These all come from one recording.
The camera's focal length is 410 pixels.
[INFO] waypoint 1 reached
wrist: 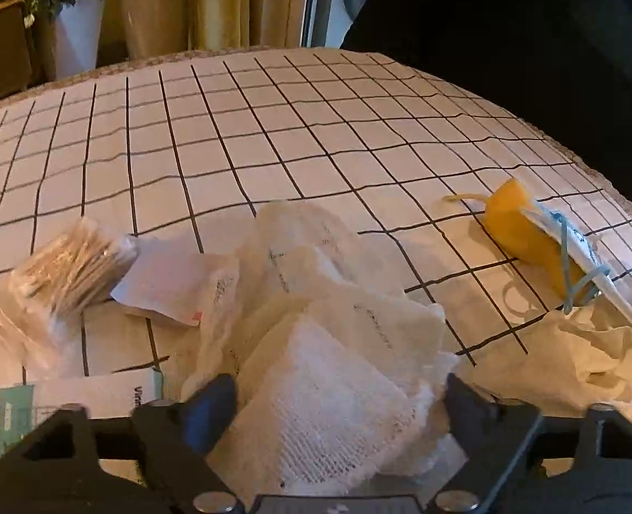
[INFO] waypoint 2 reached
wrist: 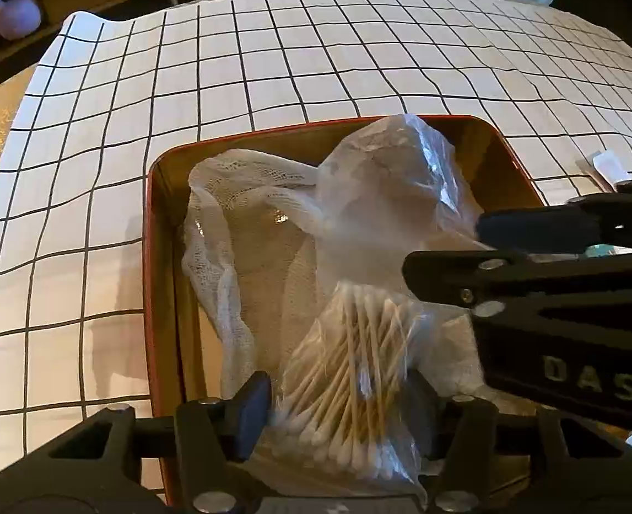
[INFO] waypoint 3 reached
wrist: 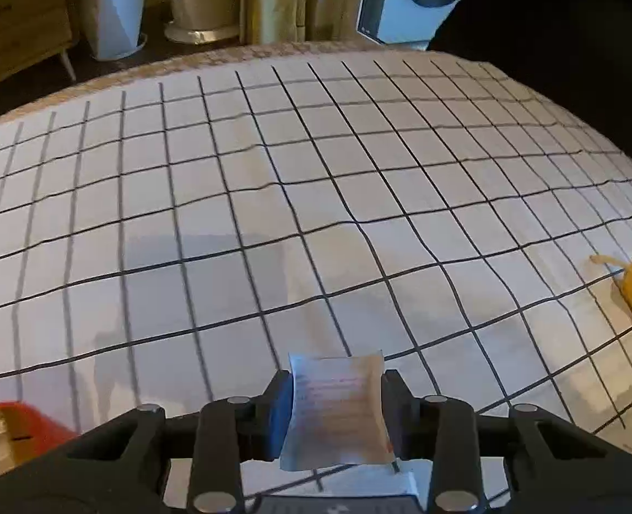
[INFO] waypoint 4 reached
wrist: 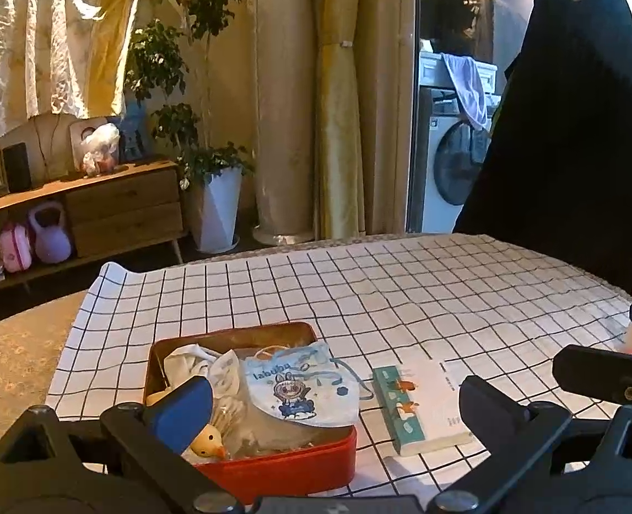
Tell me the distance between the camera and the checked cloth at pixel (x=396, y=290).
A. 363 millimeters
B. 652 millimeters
B

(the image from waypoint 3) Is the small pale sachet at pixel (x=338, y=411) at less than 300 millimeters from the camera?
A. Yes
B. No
A

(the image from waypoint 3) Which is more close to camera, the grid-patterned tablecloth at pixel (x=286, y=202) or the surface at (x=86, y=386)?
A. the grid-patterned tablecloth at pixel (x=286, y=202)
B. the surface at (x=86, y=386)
B

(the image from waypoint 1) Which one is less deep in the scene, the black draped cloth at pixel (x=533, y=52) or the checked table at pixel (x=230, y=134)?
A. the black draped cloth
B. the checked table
B

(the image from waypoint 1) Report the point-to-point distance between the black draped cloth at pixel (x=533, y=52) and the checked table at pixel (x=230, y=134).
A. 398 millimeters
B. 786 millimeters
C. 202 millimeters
A

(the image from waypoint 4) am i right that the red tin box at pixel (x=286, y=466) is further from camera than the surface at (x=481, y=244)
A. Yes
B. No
B

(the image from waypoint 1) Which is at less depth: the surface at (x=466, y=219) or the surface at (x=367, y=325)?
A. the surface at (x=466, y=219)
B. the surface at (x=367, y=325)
B

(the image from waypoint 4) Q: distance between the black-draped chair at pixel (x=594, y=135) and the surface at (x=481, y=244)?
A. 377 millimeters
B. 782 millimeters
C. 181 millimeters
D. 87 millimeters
A

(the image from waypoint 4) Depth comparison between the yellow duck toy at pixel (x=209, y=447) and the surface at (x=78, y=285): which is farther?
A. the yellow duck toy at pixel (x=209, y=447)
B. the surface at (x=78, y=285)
B

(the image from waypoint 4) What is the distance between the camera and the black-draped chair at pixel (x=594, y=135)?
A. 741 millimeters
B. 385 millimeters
A

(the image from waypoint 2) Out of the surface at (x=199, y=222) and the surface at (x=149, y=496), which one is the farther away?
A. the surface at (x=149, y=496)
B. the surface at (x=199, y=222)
B

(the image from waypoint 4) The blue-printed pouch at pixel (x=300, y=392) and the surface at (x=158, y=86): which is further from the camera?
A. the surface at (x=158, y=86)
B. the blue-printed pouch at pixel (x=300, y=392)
A

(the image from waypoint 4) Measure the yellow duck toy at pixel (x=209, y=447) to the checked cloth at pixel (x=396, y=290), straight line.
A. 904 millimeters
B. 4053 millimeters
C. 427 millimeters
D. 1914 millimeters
C

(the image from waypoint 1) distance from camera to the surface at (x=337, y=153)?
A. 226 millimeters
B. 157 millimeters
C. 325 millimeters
C

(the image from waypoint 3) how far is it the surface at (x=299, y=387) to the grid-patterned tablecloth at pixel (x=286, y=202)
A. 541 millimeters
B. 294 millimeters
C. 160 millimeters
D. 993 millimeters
C

